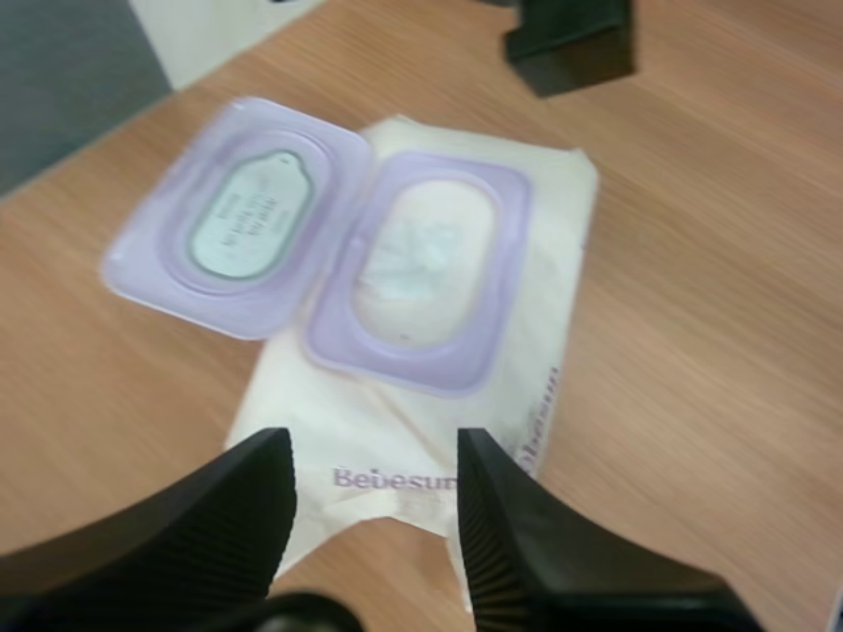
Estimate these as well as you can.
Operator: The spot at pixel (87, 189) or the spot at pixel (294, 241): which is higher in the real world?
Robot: The spot at pixel (294, 241)
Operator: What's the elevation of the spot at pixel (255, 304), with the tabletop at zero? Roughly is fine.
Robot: About 8 centimeters
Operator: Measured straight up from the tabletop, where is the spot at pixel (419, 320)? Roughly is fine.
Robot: About 8 centimeters
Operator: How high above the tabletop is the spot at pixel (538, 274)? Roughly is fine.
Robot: About 7 centimeters
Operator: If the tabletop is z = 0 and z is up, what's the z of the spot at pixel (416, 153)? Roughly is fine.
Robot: About 7 centimeters
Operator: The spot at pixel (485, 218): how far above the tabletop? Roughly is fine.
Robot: About 8 centimeters
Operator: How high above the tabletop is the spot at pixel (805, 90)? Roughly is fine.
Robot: About 0 centimeters
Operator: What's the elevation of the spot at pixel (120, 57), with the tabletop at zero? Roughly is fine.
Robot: About 3 centimeters
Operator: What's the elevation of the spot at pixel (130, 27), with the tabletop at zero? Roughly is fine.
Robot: About 4 centimeters
